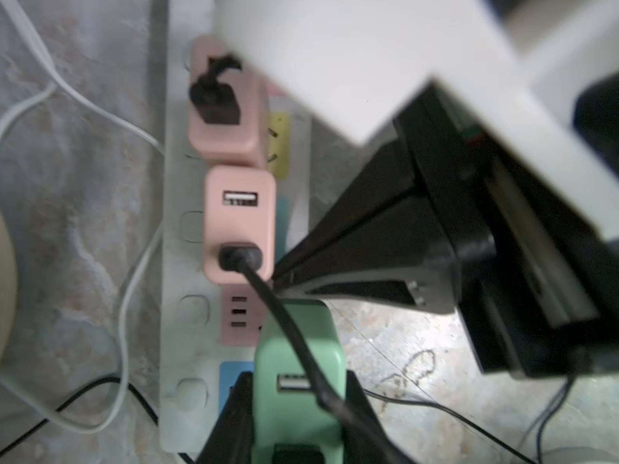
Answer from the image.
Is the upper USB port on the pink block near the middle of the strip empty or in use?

Empty

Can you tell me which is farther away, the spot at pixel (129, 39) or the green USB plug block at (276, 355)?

the spot at pixel (129, 39)

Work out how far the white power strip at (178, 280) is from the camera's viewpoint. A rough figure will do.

142 mm

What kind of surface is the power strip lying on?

A grey, marbled surface

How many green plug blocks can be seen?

One

